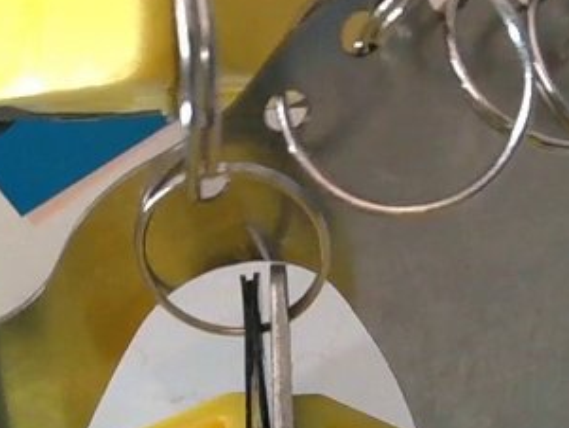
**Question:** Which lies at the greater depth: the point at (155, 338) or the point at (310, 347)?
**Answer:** the point at (155, 338)

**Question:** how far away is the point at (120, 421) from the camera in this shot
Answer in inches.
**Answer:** about 25.5 inches

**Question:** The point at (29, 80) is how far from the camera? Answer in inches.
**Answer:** about 2.8 inches

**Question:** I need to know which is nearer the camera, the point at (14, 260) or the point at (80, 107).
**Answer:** the point at (80, 107)

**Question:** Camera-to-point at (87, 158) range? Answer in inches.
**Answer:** about 29.3 inches

